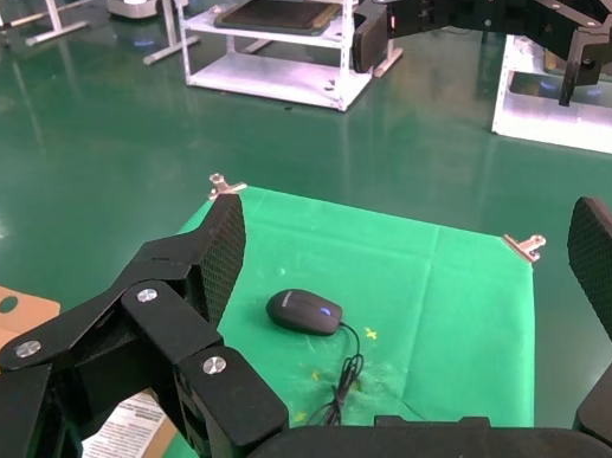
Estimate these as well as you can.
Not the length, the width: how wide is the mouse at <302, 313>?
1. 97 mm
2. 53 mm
2
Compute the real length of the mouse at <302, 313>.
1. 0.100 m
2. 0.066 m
1
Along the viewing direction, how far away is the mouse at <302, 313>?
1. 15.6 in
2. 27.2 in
2
